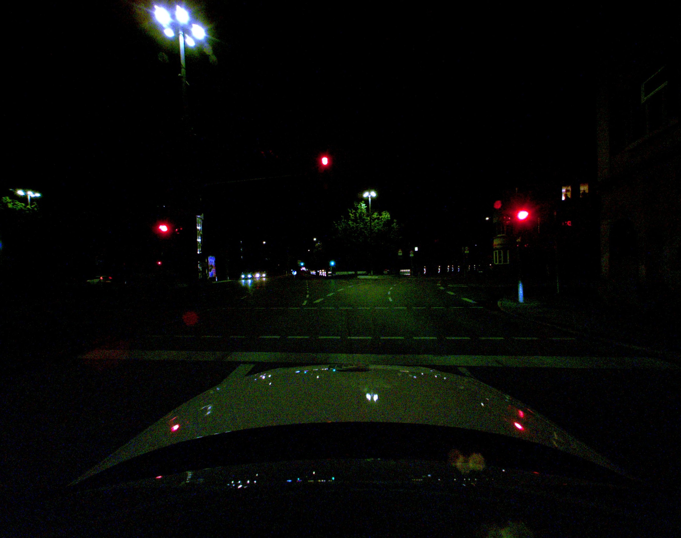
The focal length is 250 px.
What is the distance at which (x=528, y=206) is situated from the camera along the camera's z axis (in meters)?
27.0

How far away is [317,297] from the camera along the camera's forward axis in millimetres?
13861

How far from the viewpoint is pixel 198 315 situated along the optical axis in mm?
9031

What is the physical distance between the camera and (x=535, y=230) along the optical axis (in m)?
9.13

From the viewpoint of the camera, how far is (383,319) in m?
7.51

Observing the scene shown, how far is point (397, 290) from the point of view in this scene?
1602cm

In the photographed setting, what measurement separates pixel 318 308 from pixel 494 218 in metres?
28.3

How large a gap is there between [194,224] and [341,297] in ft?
222

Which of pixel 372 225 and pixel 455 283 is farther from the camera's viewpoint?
pixel 372 225

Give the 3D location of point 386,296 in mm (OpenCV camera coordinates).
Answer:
(2172, 1496, 13288)

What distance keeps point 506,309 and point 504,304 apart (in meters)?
0.80

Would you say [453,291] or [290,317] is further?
[453,291]

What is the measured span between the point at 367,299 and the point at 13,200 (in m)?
42.6

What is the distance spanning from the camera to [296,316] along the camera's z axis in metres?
8.21

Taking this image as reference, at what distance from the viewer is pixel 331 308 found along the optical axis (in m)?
9.79

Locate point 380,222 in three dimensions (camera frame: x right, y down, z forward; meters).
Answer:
(5.83, -7.47, 42.86)

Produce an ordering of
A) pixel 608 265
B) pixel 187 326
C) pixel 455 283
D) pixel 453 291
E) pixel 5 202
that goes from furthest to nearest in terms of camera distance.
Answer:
pixel 5 202
pixel 455 283
pixel 453 291
pixel 608 265
pixel 187 326

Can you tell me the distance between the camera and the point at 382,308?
965 cm

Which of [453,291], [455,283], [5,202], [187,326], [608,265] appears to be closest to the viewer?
[187,326]

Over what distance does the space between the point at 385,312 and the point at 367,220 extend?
3361 centimetres

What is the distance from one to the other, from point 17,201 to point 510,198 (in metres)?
47.7

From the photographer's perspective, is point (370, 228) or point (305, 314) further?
point (370, 228)

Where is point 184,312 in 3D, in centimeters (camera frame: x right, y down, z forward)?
(-594, 164, 941)
